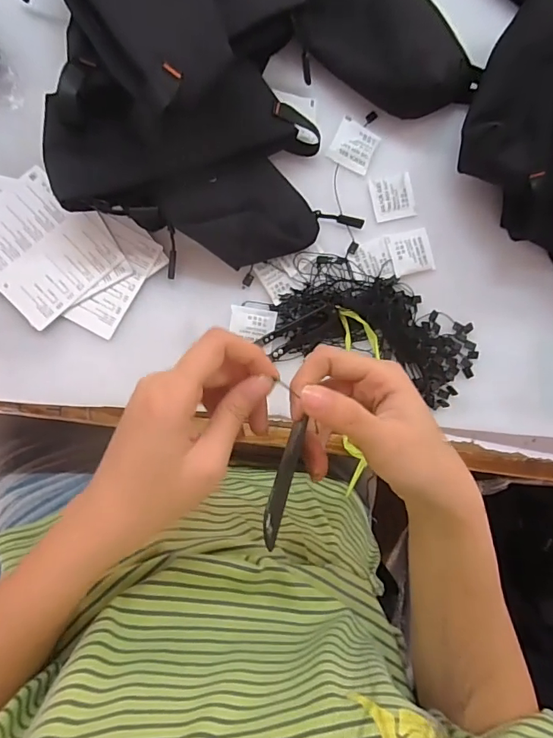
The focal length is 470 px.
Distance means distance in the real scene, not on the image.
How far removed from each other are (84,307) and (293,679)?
301 millimetres

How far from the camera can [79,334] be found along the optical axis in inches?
14.99

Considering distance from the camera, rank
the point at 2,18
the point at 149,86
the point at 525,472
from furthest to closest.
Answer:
the point at 525,472, the point at 2,18, the point at 149,86

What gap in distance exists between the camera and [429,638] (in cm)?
32.2

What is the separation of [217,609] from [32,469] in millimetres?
269

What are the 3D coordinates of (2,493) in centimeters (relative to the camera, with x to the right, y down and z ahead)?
(-26.6, 12.1, 45.8)

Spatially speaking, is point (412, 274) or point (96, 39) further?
point (412, 274)

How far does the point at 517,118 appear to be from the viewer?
15.39 inches

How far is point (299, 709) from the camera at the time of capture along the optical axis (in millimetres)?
232

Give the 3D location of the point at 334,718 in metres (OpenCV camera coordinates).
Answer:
(0.028, 0.167, 0.226)

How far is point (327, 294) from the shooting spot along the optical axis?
1.341 ft

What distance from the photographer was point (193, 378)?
23.5 centimetres

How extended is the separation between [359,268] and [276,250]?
0.078 meters

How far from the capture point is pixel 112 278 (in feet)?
1.265

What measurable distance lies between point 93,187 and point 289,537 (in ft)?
0.971

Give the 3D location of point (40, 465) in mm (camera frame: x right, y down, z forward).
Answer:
(-238, 97, 474)

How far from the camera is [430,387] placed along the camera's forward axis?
42.2cm

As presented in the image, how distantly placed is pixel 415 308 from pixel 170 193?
0.760 ft

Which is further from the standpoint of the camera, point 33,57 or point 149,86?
point 33,57

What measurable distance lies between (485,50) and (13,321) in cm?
46.9

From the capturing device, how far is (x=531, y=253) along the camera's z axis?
449 mm

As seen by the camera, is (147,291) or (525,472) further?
(525,472)

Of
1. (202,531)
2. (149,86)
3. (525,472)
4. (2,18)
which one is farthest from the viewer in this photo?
(525,472)
